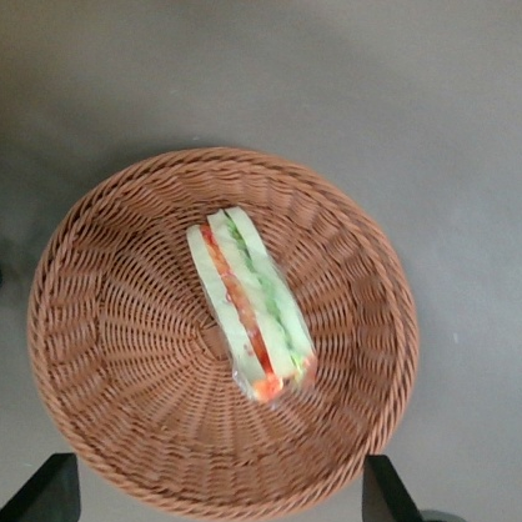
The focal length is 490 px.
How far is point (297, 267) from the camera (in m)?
0.383
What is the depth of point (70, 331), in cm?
39.2
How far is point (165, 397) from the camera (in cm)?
42.0
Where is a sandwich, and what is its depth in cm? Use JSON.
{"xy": [255, 309], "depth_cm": 31.0}
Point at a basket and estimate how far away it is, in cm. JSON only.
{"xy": [139, 390], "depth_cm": 42.0}
